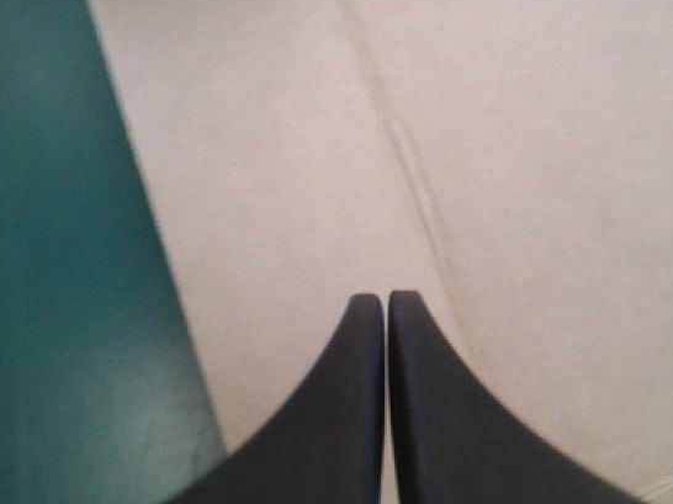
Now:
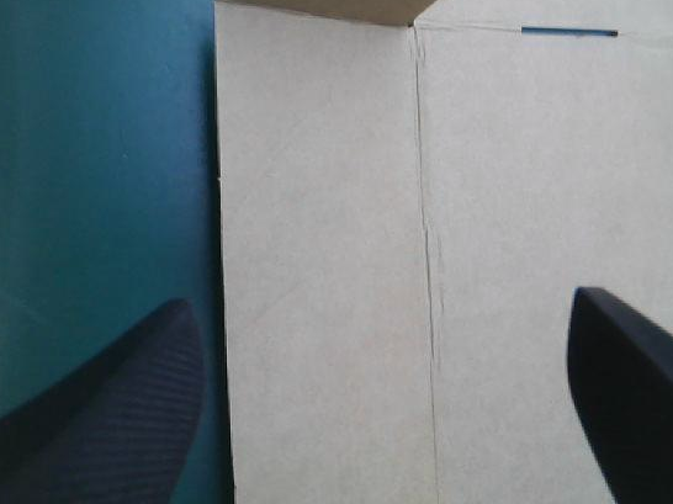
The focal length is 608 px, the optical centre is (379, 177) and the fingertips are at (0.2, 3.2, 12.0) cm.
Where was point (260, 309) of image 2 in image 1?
[205, 243]
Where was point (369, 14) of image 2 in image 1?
out of view
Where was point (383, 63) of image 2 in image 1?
out of view
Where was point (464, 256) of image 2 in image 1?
[440, 135]
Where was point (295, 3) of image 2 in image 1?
out of view
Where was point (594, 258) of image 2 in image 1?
[619, 85]
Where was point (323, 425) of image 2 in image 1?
[310, 342]
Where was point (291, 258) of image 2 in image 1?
[229, 188]
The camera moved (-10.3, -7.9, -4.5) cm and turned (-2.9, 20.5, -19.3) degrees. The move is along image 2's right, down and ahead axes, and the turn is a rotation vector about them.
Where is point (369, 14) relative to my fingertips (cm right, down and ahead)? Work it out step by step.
Same point in image 1: out of view, so can't triangulate
Estimated depth ≈ 28.3 cm
Right of the camera = (x - centre x) * depth / focal length = (369 - 379) * 28.3 / 608 = -0.5 cm
Down from the camera = (y - centre y) * depth / focal length = (14 - 177) * 28.3 / 608 = -7.6 cm
Offset = (right, down, depth) - fingertips = (-0.5, -7.6, 28.3) - (0.2, 3.2, 12.0) = (-0.7, -10.8, 16.3) cm
Between the fingers? no
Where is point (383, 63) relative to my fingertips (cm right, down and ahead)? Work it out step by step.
Same point in image 1: out of view, so can't triangulate
Estimated depth ≈ 29.8 cm
Right of the camera = (x - centre x) * depth / focal length = (383 - 379) * 29.8 / 608 = 0.2 cm
Down from the camera = (y - centre y) * depth / focal length = (63 - 177) * 29.8 / 608 = -5.6 cm
Offset = (right, down, depth) - fingertips = (0.2, -5.6, 29.8) - (0.2, 3.2, 12.0) = (0.0, -8.8, 17.8) cm
Between the fingers? no
